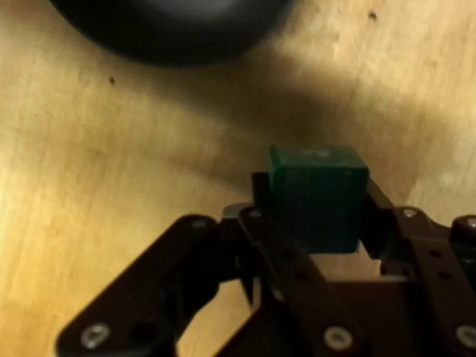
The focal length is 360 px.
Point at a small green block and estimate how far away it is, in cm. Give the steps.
Position in the image: (318, 208)
Edge pixels: (271, 200), (365, 200)
Size in the image = 365 − 271 = 94 px
Physical size ≈ 3.7 cm
Depth = focal length × physical size ÷ size in the image = 360 × 3.7 ÷ 94 = 14.2 cm
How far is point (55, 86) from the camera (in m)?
0.283
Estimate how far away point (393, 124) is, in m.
0.278
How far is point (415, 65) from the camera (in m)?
0.273
